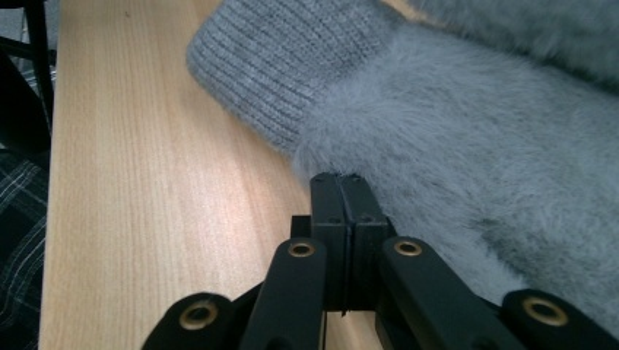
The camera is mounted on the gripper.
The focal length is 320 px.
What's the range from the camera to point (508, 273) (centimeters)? 9
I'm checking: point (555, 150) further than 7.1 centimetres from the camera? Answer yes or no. Yes.
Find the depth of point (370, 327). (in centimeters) 9
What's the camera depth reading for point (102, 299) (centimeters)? 11
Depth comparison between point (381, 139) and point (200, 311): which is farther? point (381, 139)
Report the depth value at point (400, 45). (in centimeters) 12
